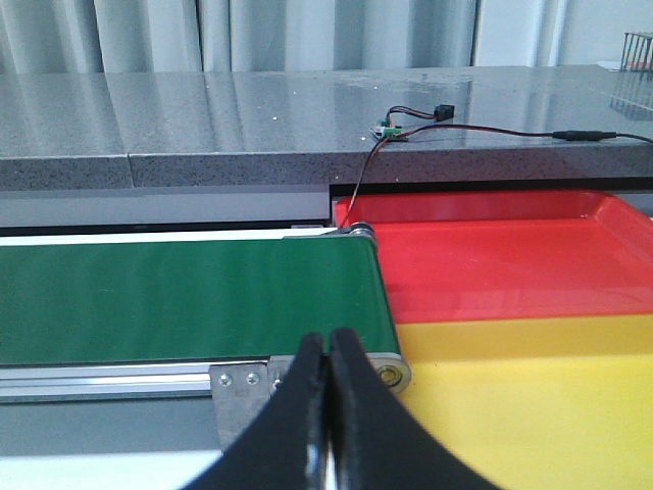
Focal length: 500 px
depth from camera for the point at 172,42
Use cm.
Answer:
Approximately 102.8 centimetres
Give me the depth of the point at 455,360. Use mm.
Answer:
Approximately 378 millimetres
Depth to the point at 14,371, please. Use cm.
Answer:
Approximately 28.3 centimetres
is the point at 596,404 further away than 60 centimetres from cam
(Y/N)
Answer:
N
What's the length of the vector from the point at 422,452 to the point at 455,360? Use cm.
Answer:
Approximately 32.9 centimetres
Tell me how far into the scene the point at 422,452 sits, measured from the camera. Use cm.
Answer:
Approximately 6.8 centimetres
